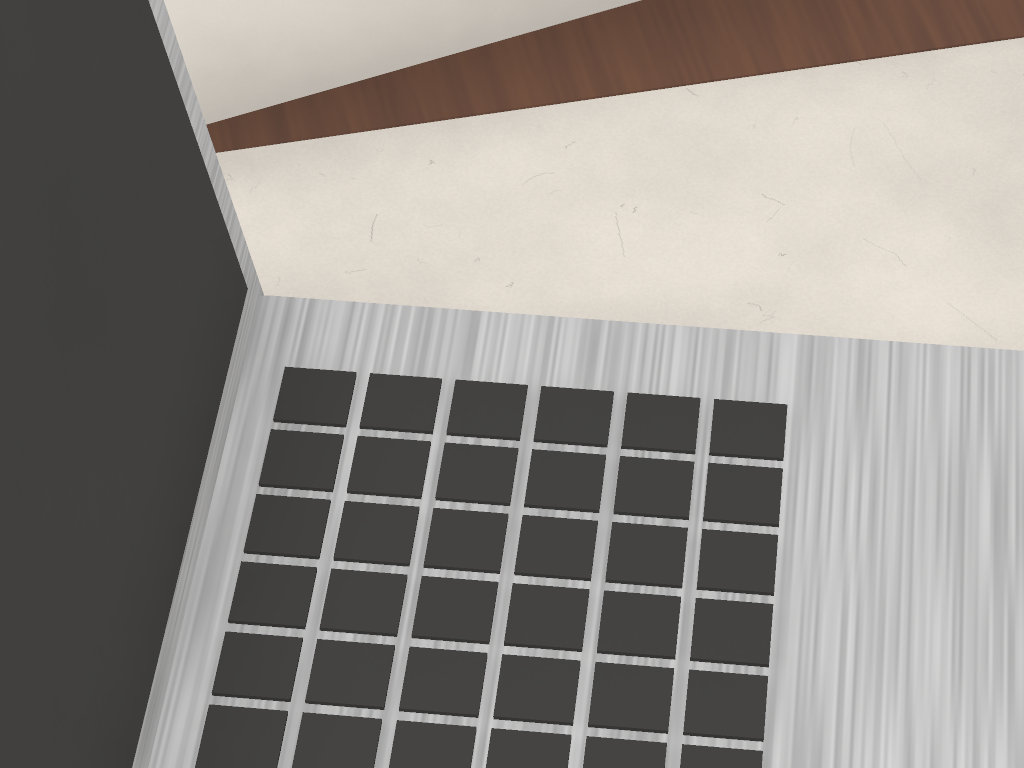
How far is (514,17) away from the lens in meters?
0.795

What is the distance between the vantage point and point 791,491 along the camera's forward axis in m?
0.677

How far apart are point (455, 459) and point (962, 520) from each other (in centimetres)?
10.9

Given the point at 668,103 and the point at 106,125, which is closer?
the point at 106,125

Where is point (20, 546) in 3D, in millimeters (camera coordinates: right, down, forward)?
(-87, 29, 565)

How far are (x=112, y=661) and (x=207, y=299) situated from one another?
0.331 ft

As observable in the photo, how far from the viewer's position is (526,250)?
747mm

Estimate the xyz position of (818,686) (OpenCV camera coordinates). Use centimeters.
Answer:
(6.2, 6.1, 64.0)

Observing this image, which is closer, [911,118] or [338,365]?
[338,365]

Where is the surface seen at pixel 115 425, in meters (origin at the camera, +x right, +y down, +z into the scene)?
(-0.077, 0.008, 0.618)

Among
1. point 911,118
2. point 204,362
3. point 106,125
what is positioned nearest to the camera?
point 106,125

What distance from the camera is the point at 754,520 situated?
67.0 centimetres

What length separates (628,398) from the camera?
0.695m

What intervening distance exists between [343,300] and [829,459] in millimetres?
124

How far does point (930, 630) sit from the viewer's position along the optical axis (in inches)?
25.60

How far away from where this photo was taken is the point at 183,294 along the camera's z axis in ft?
2.177

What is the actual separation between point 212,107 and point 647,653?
0.204 m

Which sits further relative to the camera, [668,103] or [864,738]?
[668,103]

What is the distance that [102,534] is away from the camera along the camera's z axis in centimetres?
60.7

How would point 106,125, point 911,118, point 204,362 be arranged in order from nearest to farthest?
1. point 106,125
2. point 204,362
3. point 911,118

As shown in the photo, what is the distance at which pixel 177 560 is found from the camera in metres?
0.650

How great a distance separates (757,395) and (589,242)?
72mm

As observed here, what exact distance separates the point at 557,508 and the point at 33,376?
14.0 cm
